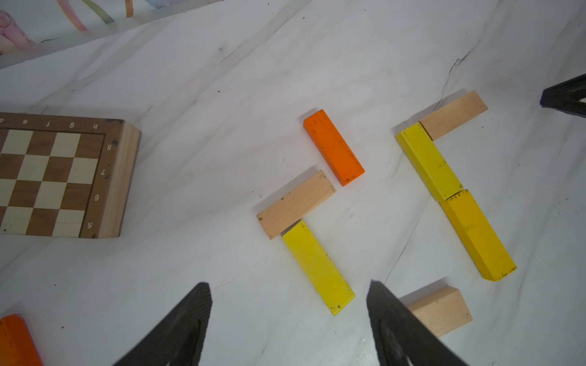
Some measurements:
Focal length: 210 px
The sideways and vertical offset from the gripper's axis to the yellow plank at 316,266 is 27 mm to the right and 84 mm down.
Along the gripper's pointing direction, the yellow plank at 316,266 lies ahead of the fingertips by 89 mm.
